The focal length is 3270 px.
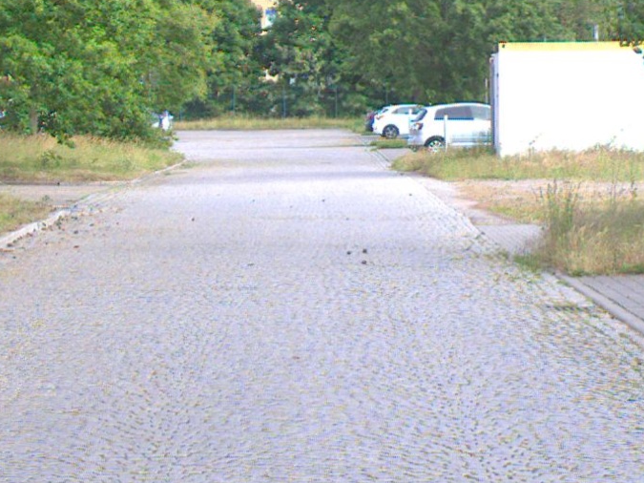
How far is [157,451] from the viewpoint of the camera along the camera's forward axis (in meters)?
14.8

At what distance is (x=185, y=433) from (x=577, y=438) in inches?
74.1

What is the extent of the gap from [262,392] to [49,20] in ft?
168

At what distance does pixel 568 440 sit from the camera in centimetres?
1559

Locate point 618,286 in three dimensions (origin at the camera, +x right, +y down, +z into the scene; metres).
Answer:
(2.67, 0.41, 29.49)

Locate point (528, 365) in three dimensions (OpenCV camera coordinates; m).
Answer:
(1.27, 0.76, 20.25)

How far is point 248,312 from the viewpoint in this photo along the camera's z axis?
82.2ft

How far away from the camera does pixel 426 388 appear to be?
18.3 metres

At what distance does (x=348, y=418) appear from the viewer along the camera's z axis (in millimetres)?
16336

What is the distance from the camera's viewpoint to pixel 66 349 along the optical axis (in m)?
21.1

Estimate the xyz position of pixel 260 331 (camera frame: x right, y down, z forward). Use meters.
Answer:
(-0.42, 0.62, 22.83)

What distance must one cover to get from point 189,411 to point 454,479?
3.11 m

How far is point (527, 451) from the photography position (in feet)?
49.2

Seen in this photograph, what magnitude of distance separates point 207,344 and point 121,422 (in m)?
5.33

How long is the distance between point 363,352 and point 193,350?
43.1 inches

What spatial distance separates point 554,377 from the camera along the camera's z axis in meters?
19.3

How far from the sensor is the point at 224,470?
46.1 ft
